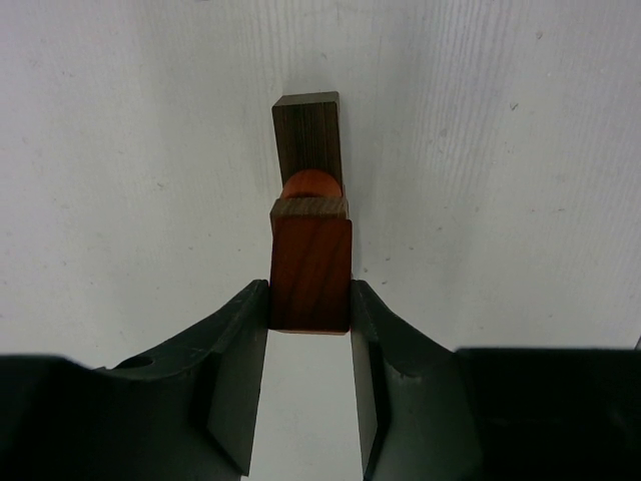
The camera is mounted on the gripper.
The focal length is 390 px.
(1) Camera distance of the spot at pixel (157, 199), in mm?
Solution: ~239 millimetres
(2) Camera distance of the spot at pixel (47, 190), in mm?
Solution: ~242 millimetres
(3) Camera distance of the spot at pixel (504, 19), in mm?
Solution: ~184 millimetres
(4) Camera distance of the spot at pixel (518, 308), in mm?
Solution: ~263 millimetres
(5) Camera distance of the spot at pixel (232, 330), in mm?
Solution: ~96 millimetres
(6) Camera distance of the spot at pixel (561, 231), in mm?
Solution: ~235 millimetres
